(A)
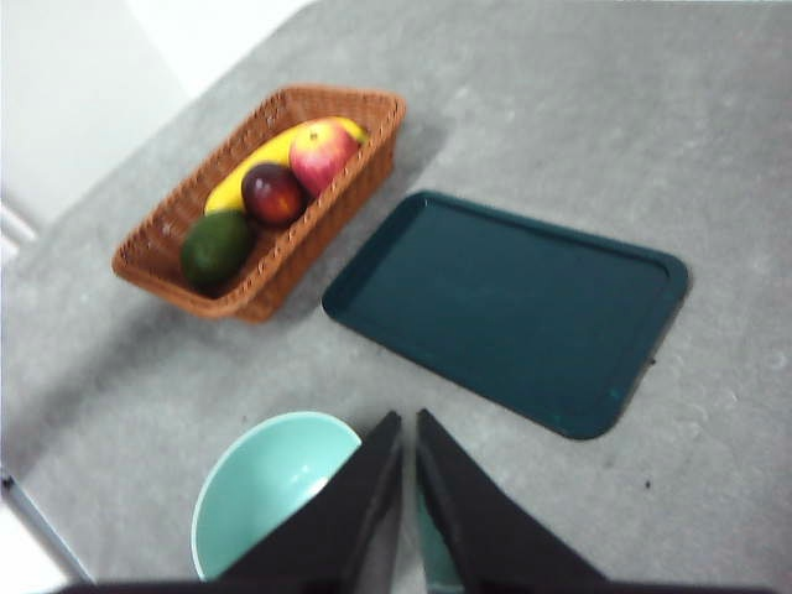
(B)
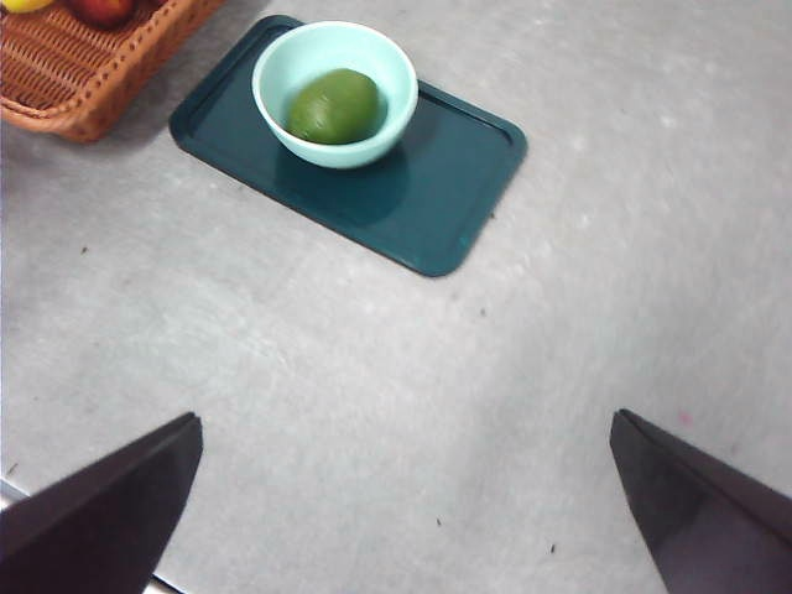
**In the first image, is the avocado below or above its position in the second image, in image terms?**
Below.

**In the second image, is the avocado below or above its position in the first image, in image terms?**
Above.

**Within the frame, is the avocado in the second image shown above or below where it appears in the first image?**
Above.

